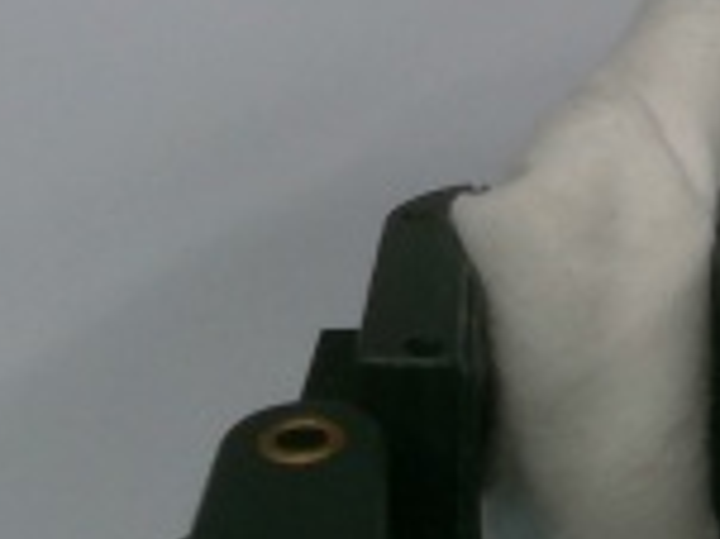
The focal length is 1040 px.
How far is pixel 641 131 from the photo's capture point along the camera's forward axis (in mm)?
95

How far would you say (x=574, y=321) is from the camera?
0.09m

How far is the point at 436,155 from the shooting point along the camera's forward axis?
262 millimetres

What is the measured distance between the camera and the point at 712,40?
4.28 inches

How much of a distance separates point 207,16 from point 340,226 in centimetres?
8.3

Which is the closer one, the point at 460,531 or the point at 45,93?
the point at 460,531

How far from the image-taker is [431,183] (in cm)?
25.7

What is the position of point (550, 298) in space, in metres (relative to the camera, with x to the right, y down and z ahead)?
(0.017, 0.002, 0.090)

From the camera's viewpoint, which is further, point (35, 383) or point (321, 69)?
point (321, 69)

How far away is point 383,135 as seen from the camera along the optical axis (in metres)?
0.27

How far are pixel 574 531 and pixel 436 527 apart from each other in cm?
1.9

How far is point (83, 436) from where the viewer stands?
226 mm

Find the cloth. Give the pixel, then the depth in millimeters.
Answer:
[612,360], 90 millimeters

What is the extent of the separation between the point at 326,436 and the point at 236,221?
0.605ft

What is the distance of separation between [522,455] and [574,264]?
18 mm

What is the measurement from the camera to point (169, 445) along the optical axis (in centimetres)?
22.4

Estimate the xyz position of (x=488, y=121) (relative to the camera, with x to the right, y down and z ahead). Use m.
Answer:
(0.034, -0.039, 0.267)
